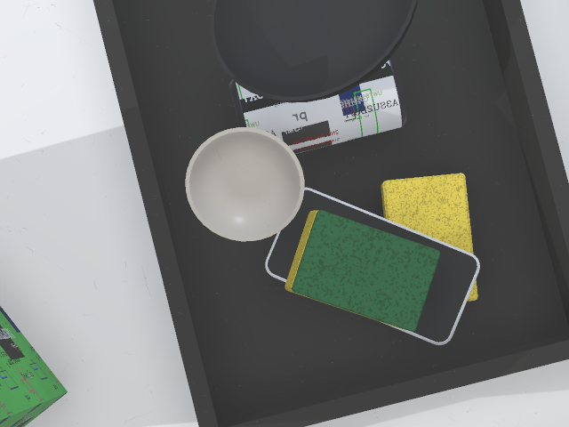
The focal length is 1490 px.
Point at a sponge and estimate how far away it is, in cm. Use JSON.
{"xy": [363, 269], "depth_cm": 105.4}
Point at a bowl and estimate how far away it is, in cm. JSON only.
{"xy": [244, 184], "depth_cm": 109.2}
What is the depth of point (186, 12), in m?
1.149
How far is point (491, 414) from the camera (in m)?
1.134
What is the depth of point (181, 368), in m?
1.136
